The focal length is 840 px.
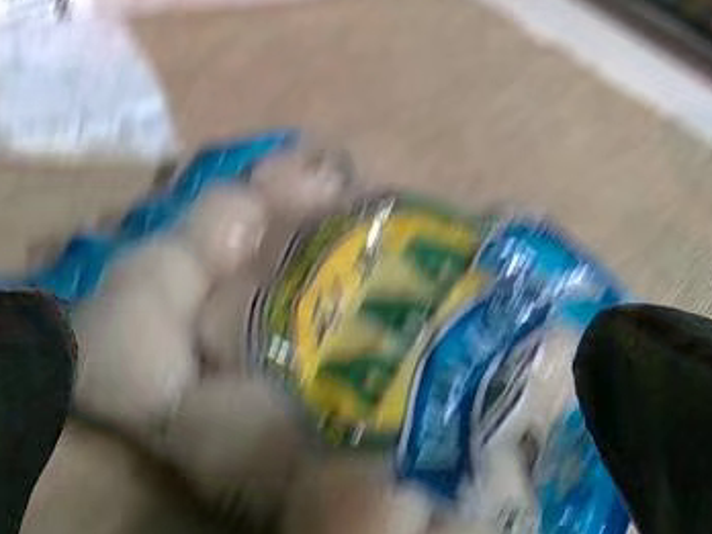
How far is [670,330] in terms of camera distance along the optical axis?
0.307 ft

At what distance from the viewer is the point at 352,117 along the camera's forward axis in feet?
0.919

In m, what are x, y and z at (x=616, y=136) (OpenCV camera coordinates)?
(0.104, -0.053, 0.344)

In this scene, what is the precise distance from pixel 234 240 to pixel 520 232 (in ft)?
0.232

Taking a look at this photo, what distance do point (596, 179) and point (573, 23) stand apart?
0.159 meters

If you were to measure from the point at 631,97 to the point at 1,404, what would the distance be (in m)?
0.355

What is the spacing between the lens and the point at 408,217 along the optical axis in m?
0.198

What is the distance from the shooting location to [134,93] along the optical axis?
23.6 cm

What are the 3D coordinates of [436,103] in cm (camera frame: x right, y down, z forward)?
(2.9, -6.1, 31.1)

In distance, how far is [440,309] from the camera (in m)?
0.185

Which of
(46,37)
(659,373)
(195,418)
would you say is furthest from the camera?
(46,37)

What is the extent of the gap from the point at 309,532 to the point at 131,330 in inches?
1.90

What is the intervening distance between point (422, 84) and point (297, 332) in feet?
0.576

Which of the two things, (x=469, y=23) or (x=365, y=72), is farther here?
(x=469, y=23)

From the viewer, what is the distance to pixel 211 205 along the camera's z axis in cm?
19.0

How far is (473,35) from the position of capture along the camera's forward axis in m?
0.372

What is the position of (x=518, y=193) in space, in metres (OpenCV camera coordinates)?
(0.053, -0.024, 0.281)

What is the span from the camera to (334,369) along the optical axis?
164 mm

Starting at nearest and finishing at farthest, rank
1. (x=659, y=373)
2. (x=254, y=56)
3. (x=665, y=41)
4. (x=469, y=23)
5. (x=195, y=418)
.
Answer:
(x=659, y=373) → (x=195, y=418) → (x=254, y=56) → (x=469, y=23) → (x=665, y=41)

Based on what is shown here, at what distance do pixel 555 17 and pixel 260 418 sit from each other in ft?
1.139

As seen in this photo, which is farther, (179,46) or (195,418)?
(179,46)

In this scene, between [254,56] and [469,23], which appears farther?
[469,23]

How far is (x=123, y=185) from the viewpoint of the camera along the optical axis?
0.683ft
